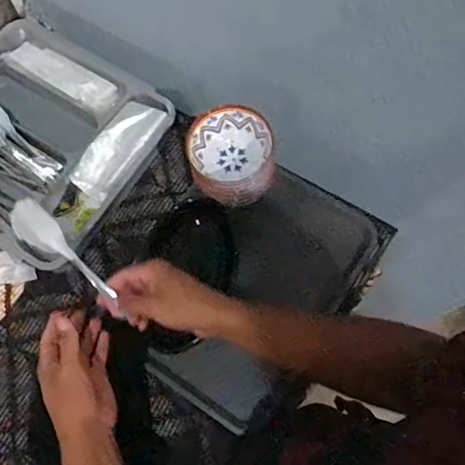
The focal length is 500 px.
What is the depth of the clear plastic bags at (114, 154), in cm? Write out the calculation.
Edge pixels: (165, 111), (89, 204)
True span: about 18.5 cm
Span in the image = sqrt((165 - 89)^2 + (204 - 111)^2) = 120 px
Depth = focal length * true span / span in the image = 500 * 18.5 / 120 = 77.1 cm
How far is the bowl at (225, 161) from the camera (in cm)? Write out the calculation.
Edge pixels: (230, 104), (230, 206)
True span: about 14.7 cm
Span in the image = 206 - 104 = 102 px
Depth = focal length * true span / span in the image = 500 * 14.7 / 102 = 72.1 cm
